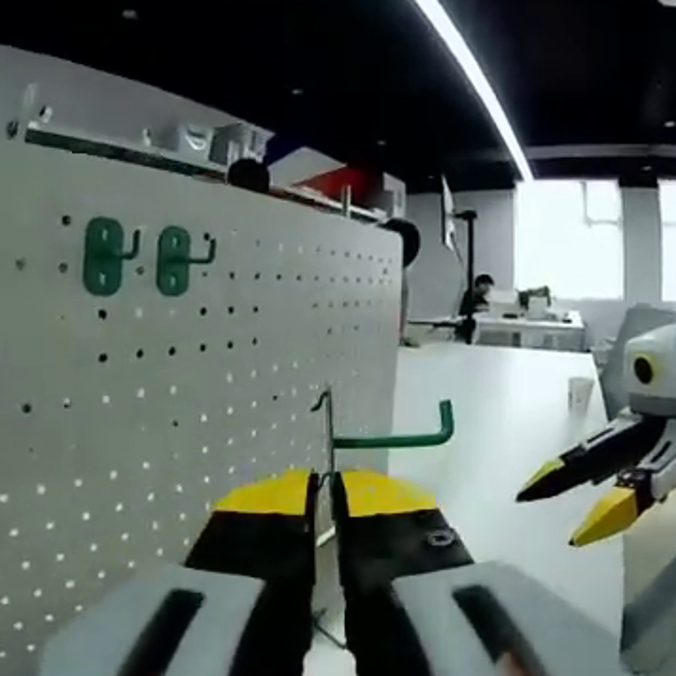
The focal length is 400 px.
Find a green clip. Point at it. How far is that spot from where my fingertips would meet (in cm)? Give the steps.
Where the fingertips would meet: at (311, 436), depth: about 12.4 cm
Green clip: at (173, 241), depth: about 24.9 cm
Ahead = object depth - fingertip depth = 24.9 - 12.4 = 12.5 cm
Right of the fingertips: about -9.2 cm
Down from the fingertips: about -7.7 cm
Total distance = sqrt(ahead^2 + right^2 + down^2) = sqrt(12.5^2 + (-9.2)^2 + (-7.7)^2) = 17.3 cm
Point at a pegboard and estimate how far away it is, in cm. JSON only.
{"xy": [55, 459], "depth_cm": 17.8}
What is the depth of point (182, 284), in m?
0.26
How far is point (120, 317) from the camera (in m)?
0.22
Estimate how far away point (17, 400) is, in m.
0.16
